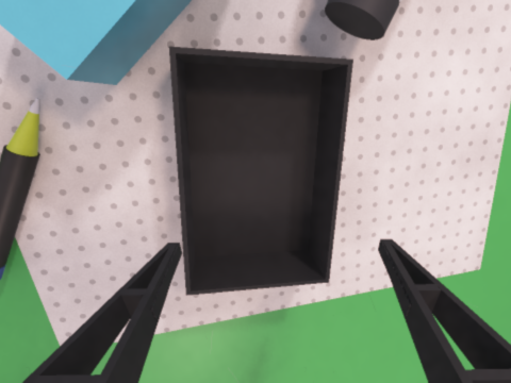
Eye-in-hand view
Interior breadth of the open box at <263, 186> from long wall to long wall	7.3 cm
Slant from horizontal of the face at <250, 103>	0 deg
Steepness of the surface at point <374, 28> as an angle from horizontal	90 deg
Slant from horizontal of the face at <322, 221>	90 deg
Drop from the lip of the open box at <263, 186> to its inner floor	3.4 cm
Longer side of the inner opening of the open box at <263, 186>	11.1 cm
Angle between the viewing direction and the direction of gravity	19 deg
